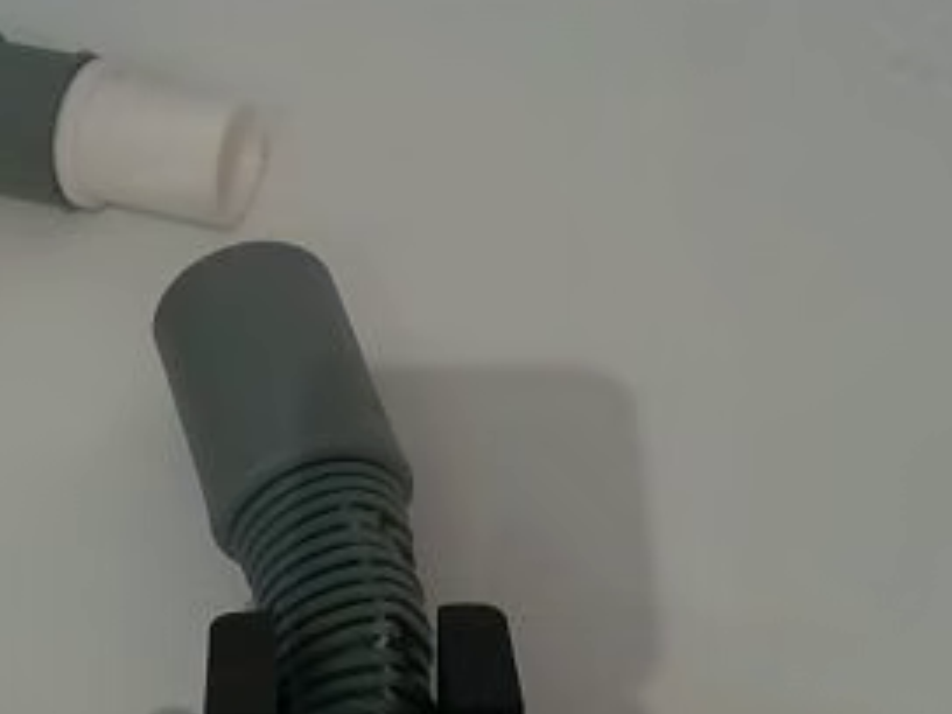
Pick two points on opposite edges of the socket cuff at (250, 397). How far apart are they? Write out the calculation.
Physical size ≈ 2.5 cm
Endpoints: (182, 424), (361, 354)
Apparent size = sqrt((361 - 182)^2 + (424 - 354)^2) = 192 px
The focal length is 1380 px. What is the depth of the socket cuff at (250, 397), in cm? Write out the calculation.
Distance from the camera = focal length * physical size / apparent size = 1380 * 2.5 / 192 = 18.0 cm
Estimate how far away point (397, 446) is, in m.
0.181
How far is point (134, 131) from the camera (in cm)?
20.9
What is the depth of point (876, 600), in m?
0.173
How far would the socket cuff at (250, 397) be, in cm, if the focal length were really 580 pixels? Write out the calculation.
Distance from the camera = focal length * physical size / apparent size = 580 * 2.5 / 192 = 7.6 cm
